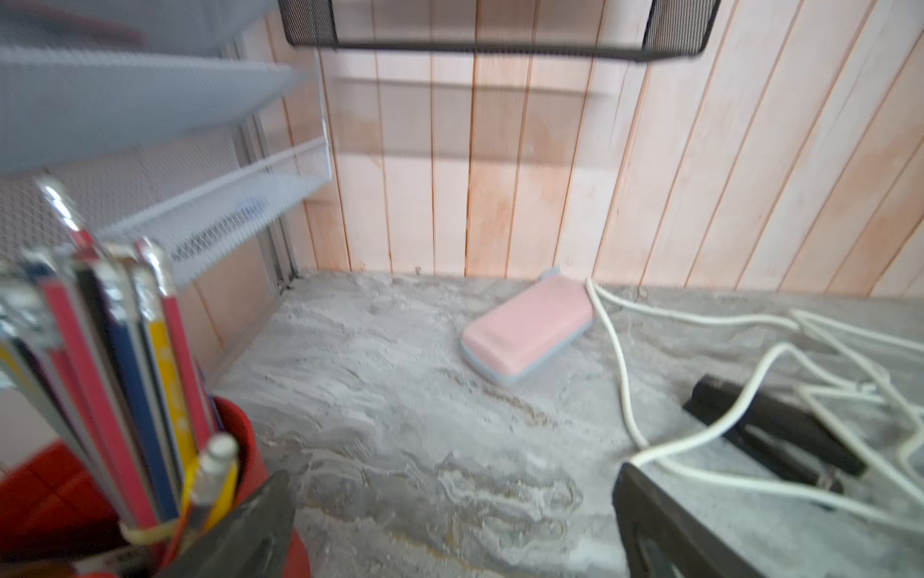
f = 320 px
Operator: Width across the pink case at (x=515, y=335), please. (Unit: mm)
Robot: 67 millimetres
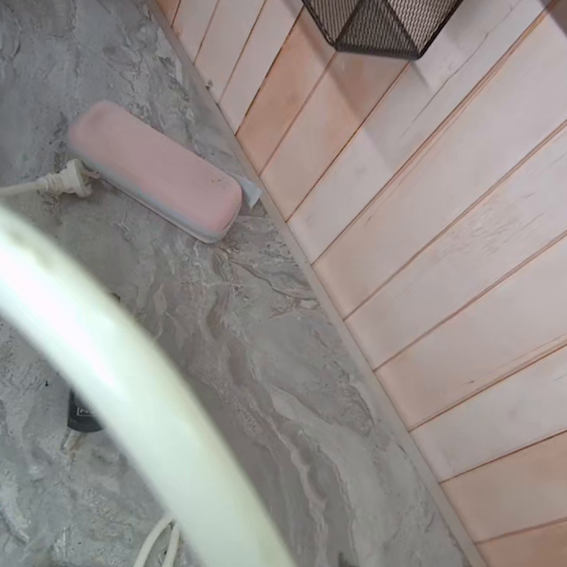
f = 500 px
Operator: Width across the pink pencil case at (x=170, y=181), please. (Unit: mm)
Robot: 71 millimetres
